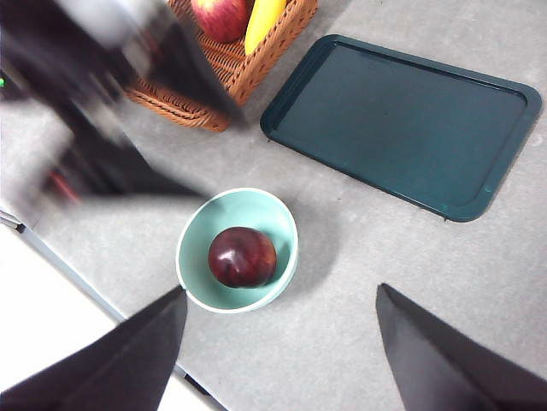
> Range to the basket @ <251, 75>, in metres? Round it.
0.47 metres
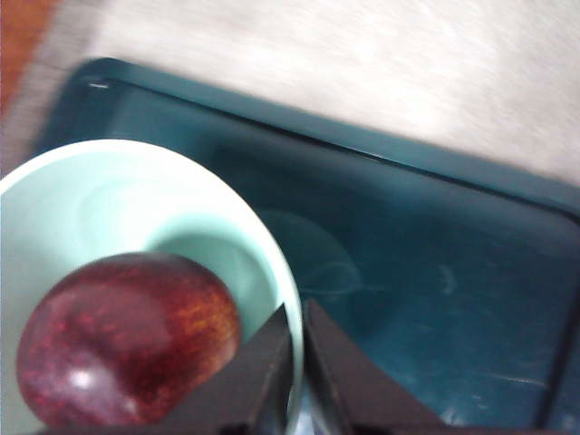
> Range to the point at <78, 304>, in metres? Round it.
0.12 metres
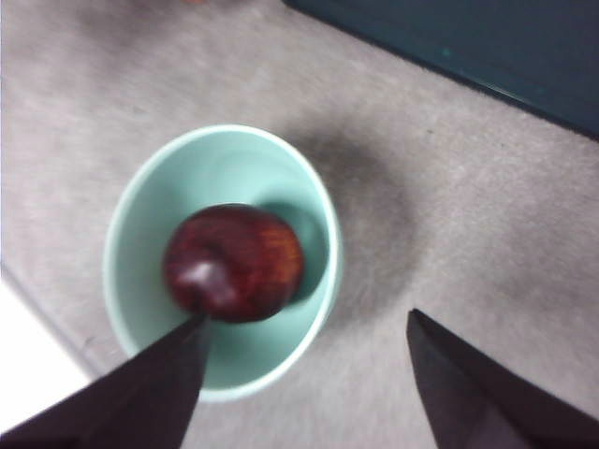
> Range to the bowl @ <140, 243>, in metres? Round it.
0.21 metres
